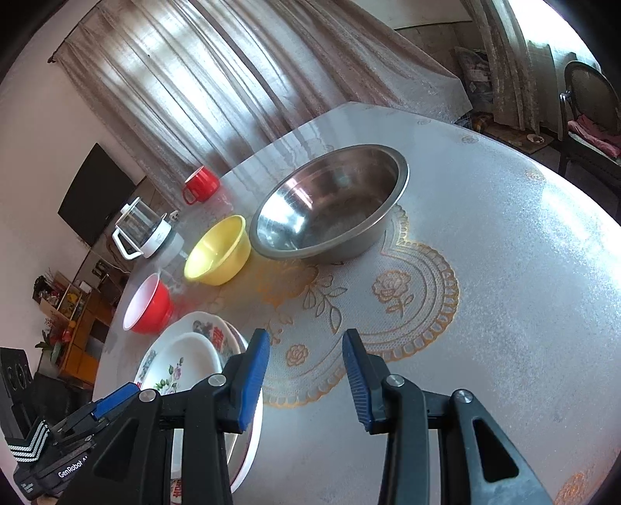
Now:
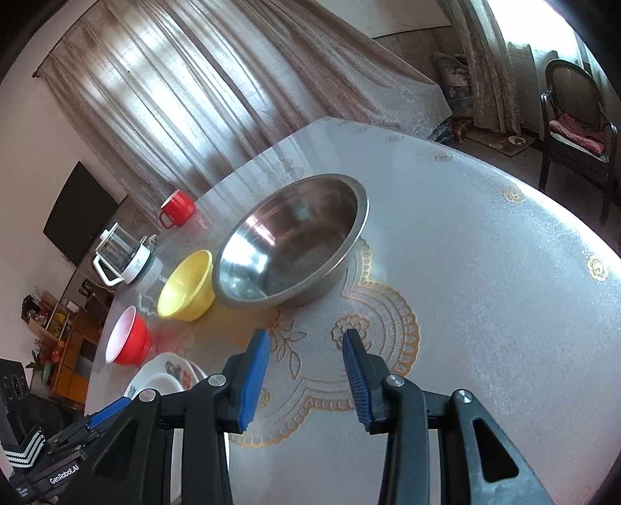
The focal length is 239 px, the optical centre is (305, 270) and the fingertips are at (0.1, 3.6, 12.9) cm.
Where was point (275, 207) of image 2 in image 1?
[316, 171]
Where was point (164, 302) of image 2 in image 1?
[192, 265]
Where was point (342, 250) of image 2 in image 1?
[381, 210]
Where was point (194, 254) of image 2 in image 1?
[225, 220]
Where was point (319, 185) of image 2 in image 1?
[359, 154]
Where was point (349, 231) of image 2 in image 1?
[388, 195]
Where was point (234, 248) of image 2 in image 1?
[272, 207]
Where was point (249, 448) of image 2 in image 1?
[282, 409]
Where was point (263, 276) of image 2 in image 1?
[300, 237]
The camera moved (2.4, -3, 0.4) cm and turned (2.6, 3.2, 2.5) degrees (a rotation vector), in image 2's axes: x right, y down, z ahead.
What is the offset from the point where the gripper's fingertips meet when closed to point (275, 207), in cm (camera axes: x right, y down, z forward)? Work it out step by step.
In image 1: (316, 171)
Lens distortion: too large to triangulate
Depth ~ 25.7 cm
Right of the camera ~ -3.3 cm
Down from the camera ~ -7.0 cm
Offset = (right, down, depth) - fingertips = (-3.3, -7.0, 25.7) - (0.1, 3.6, 12.9) = (-3.4, -10.6, 12.8) cm
Between the fingers? no
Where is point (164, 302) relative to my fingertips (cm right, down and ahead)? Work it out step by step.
In image 1: (192, 265)
Lens distortion: too large to triangulate
Depth ~ 29.7 cm
Right of the camera ~ -20.1 cm
Down from the camera ~ 4.5 cm
Offset = (right, down, depth) - fingertips = (-20.1, 4.5, 29.7) - (0.1, 3.6, 12.9) = (-20.2, 0.9, 16.8) cm
Between the fingers? no
